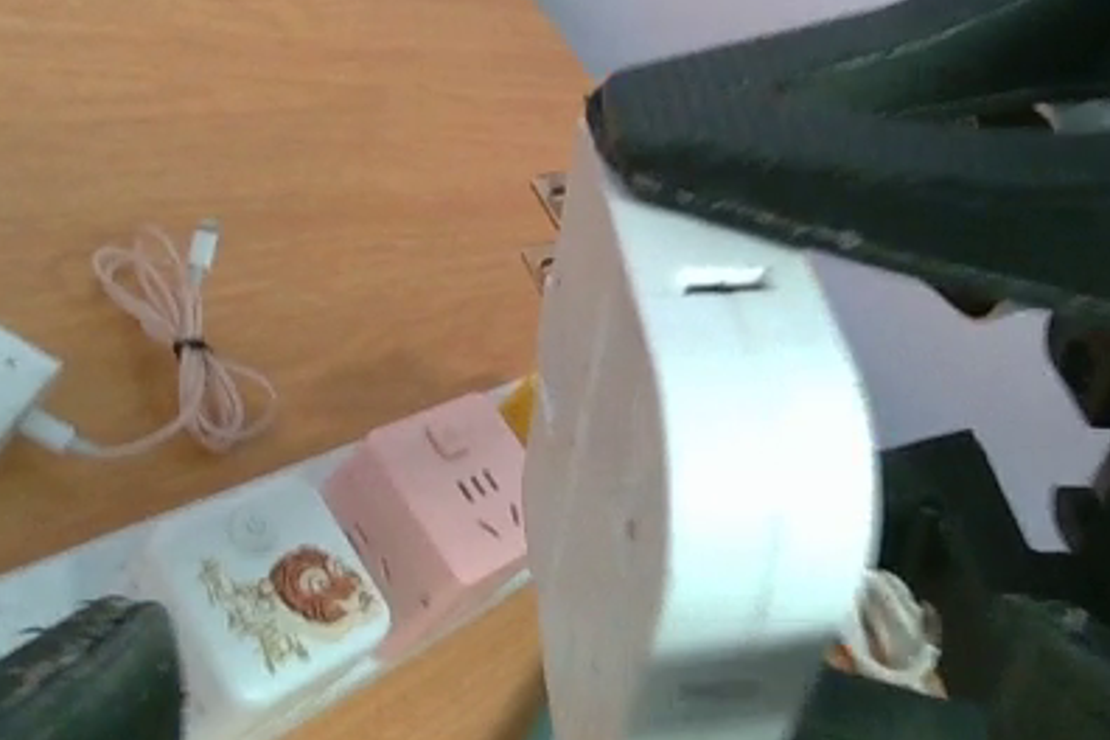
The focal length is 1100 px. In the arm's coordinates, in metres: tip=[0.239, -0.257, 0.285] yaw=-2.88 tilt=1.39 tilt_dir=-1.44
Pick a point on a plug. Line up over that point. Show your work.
Plug: at (696, 511)
Spot straight below the gripper: (581, 666)
Offset right in the picture ≈ -0.004 m
Offset up in the picture ≈ 0.001 m
Picture right, in the arm's axes = (cos(yaw), sin(yaw)) = (cos(-2.88), sin(-2.88)) = (-0.966, -0.259)
Picture up, in the arm's axes = (-sin(yaw), cos(yaw)) = (0.259, -0.966)
Move = offset right × picture right + offset up × picture up = -0.004 × (-0.966, -0.259) + 0.001 × (0.259, -0.966) = (0.004, 0.000) m
Target = tip + move = (0.239, -0.257) + (0.004, 0.000) = (0.243, -0.257) m
Distance to move = √(0.004² + 0.000²) = 0.004 m
Already lined up (within 0.02 m)? 0.004 < 0.02, so yes
